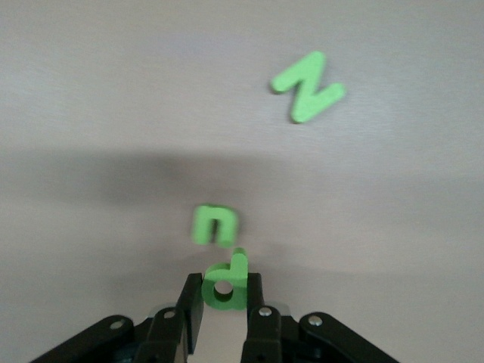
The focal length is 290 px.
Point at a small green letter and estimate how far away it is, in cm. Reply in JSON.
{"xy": [234, 272], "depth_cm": 14.5}
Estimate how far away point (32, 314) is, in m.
0.184
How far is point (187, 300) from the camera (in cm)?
13.0
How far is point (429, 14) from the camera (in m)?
0.160
